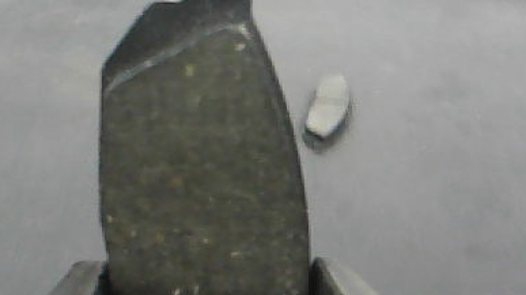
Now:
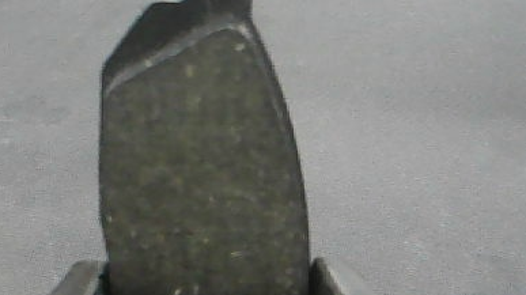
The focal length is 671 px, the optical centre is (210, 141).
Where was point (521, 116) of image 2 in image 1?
out of view
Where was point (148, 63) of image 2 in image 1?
moved
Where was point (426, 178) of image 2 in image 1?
[393, 31]
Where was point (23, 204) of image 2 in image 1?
[102, 55]
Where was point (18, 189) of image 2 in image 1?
[95, 47]
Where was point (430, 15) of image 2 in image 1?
out of view
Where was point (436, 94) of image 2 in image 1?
out of view
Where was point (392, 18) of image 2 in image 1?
out of view
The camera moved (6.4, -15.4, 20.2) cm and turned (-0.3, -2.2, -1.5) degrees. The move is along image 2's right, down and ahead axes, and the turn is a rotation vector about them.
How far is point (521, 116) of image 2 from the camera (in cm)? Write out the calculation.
Same point in image 1: out of view, so can't triangulate
Depth by eye ~ 61.8 cm
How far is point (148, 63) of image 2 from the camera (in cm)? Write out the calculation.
Same point in image 1: it moved, so can't triangulate
Depth by eye ~ 10.6 cm
